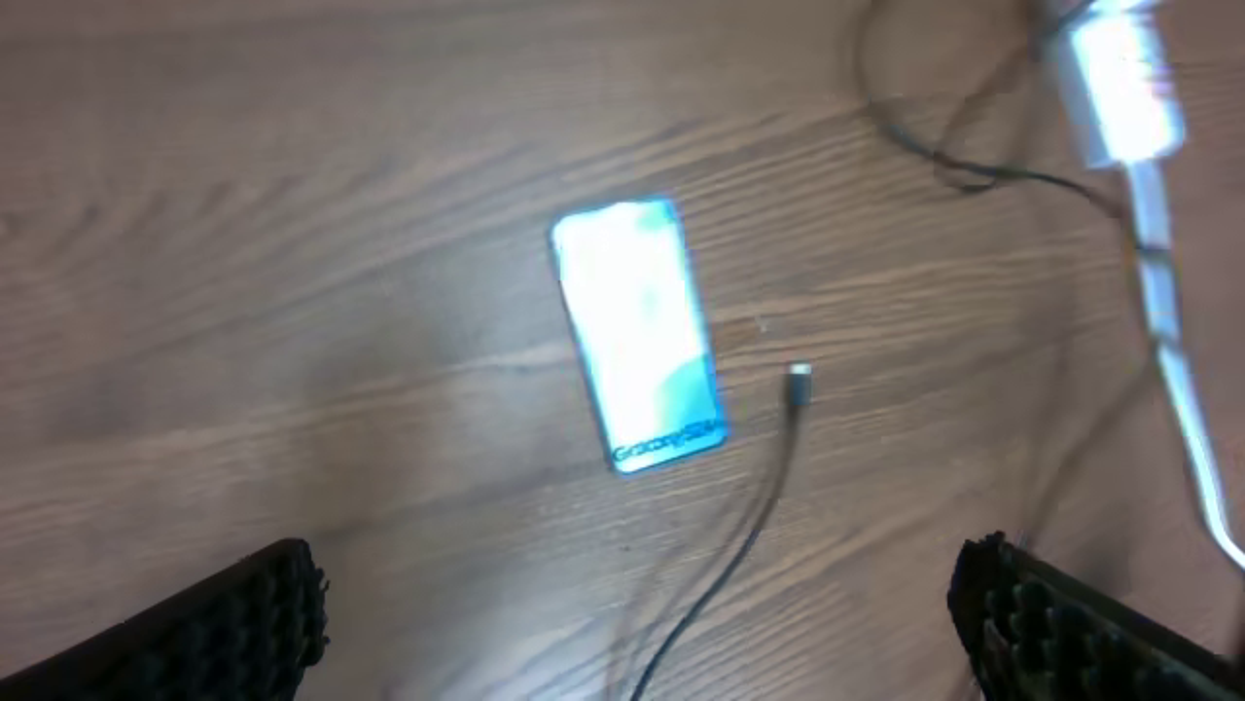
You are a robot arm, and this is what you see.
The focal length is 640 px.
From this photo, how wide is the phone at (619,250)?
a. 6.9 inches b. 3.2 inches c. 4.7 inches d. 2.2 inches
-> b
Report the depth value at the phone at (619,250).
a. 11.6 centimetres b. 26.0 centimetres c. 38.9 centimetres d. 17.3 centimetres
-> c
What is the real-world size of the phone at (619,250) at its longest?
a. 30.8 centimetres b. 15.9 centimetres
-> b
